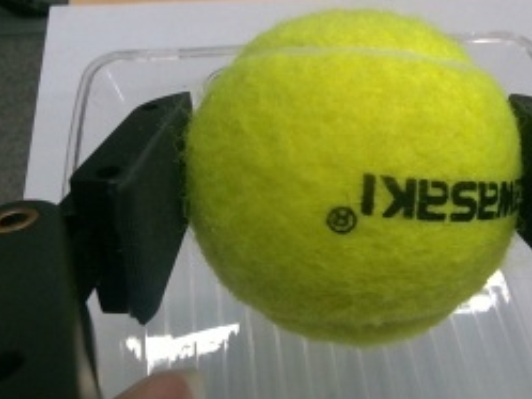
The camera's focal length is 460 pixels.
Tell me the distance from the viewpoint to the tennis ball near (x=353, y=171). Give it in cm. 7.9 cm
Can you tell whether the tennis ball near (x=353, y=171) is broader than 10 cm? no
